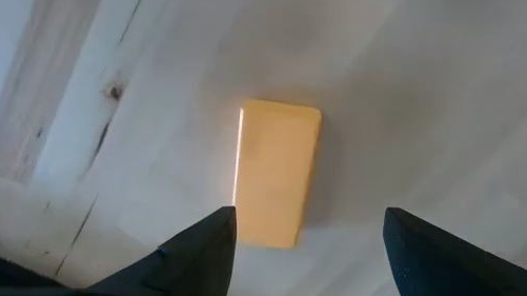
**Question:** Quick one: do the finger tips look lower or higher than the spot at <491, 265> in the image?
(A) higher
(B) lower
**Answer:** (A)

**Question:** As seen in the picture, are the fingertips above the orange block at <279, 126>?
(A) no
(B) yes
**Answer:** (A)

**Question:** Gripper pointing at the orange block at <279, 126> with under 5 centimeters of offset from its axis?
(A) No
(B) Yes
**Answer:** (B)

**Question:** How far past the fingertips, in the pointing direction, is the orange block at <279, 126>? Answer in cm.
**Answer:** 2.5 centimeters

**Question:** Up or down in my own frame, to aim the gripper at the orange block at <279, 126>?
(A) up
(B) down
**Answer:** (A)

